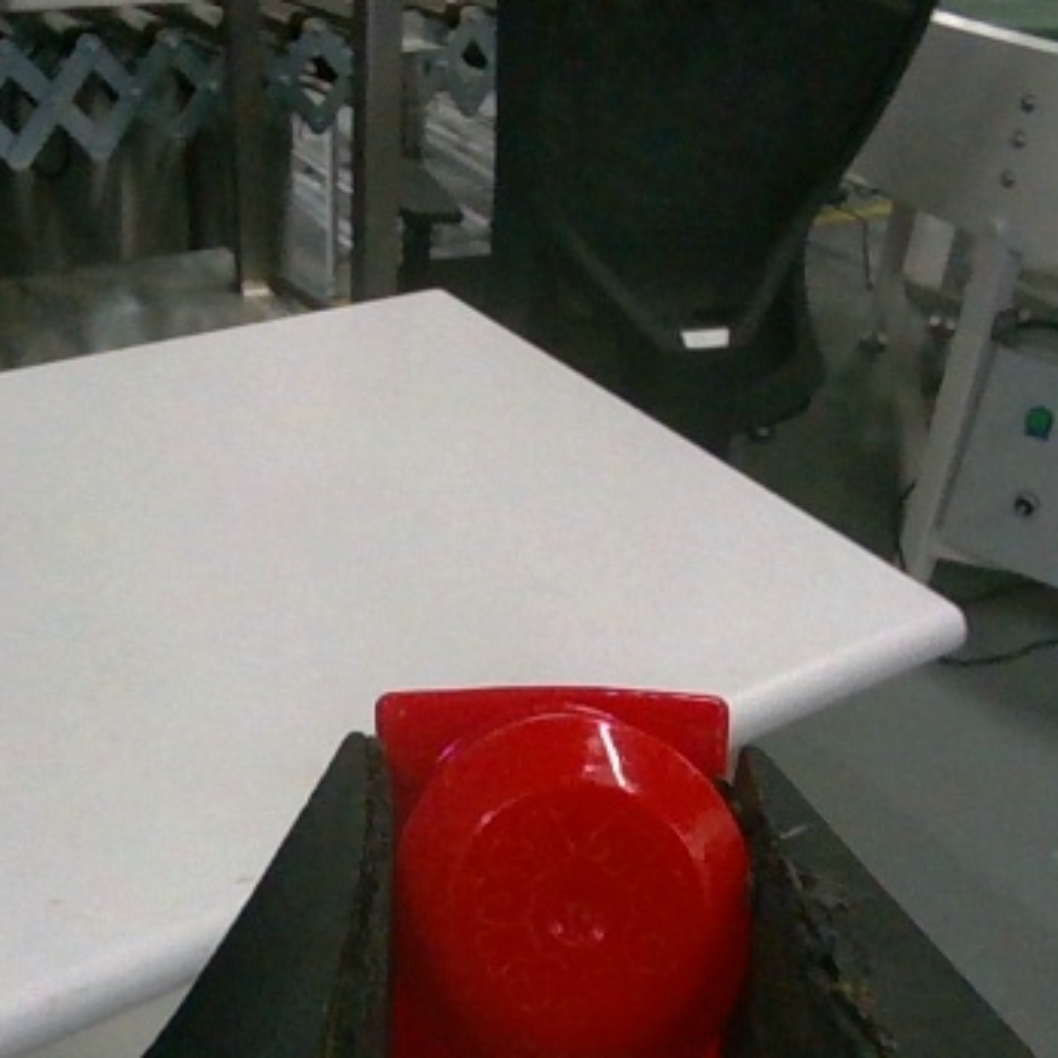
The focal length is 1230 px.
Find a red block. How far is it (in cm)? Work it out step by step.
Location: (568, 940)
Opposite edges: (396, 905), (747, 911)
Size in the image = sqrt((747 - 396)**2 + (911 - 905)**2) = 351 px
Physical size ~ 2.5 cm
Depth = focal length * physical size / size in the image = 1230 * 2.5 / 351 = 8.8 cm
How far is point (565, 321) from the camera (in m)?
1.392
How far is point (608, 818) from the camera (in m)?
0.086
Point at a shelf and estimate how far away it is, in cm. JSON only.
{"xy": [379, 10], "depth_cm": 113.8}
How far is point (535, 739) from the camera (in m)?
0.090
